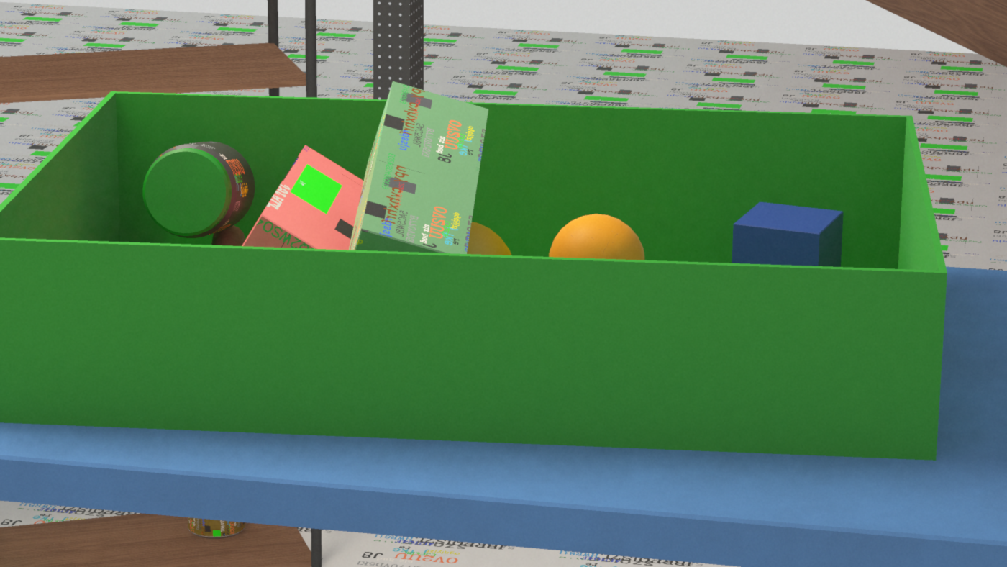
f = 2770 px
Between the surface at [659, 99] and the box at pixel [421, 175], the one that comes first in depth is the box at pixel [421, 175].
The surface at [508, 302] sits 1.69 m from the camera.
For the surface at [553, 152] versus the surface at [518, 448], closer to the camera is the surface at [518, 448].
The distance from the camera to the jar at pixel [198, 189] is 1.96 m.
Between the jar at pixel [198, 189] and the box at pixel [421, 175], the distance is 0.22 m.
